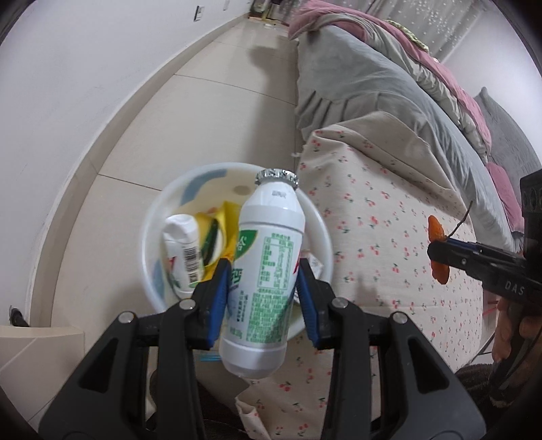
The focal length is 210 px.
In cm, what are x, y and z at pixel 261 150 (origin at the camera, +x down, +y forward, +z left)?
(-20.2, 65.9, 0.4)

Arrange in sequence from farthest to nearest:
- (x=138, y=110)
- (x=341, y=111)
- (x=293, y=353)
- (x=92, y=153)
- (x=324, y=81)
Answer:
(x=138, y=110)
(x=324, y=81)
(x=92, y=153)
(x=341, y=111)
(x=293, y=353)

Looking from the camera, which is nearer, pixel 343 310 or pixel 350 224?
pixel 343 310

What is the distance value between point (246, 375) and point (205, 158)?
0.578 m

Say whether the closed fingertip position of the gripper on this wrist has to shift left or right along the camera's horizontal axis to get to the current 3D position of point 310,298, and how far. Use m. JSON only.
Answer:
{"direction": "right", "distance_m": 0.021}

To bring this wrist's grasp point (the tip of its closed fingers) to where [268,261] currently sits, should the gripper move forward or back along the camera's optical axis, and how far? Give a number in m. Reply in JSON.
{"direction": "back", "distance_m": 0.035}

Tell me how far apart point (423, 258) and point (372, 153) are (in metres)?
0.184

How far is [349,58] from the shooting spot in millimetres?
376

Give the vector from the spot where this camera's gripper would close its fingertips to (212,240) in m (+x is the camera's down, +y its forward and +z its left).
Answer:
(-0.002, 0.111, 0.059)

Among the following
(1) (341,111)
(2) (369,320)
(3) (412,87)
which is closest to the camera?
(2) (369,320)

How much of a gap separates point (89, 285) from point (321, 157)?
55.3 cm

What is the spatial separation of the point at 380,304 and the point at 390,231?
10.1 centimetres

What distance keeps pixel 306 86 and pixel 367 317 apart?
79.8cm

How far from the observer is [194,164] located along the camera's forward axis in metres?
0.562

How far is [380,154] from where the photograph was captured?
27.3cm

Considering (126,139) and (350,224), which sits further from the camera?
(126,139)

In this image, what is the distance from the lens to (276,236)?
9.9 centimetres

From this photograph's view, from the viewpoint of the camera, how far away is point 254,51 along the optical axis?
105.2 centimetres

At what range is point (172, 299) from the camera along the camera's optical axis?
0.608 ft

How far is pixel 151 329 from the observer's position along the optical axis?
6.4 centimetres

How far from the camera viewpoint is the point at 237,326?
0.091m

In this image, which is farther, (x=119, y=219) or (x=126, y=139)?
(x=126, y=139)

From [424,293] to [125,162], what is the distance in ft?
2.416

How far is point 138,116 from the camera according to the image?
1.877ft

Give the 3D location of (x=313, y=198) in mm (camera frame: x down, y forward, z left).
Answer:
(-19, 274, -68)

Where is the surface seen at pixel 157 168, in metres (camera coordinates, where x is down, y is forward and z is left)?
(-0.125, 0.520, 0.293)

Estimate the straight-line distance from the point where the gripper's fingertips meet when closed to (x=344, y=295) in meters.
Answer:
0.106
